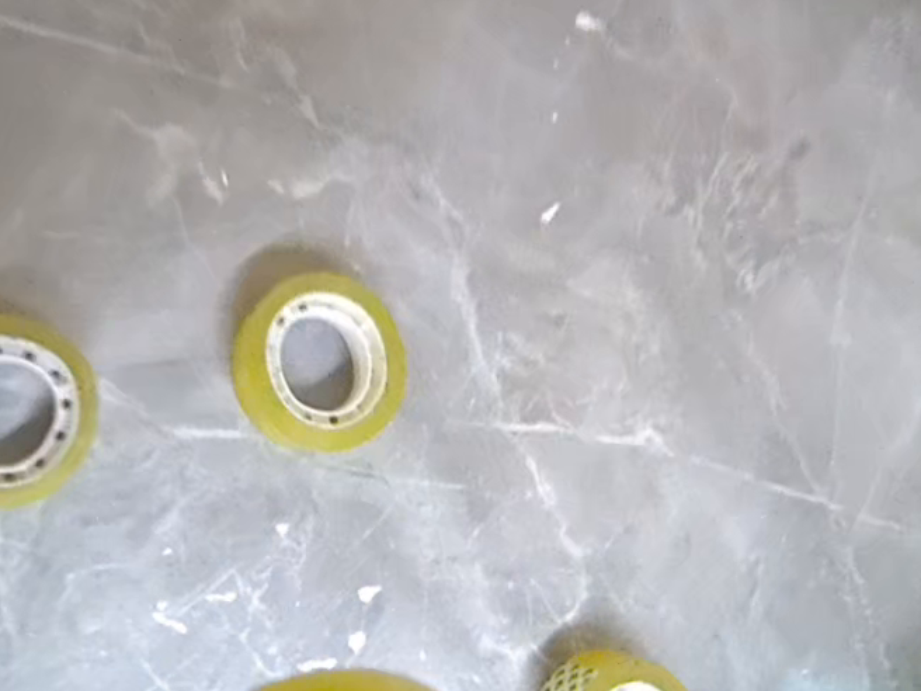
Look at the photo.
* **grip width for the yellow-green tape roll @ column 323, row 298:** 1.9 in
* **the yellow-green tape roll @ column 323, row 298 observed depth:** 10.5 in
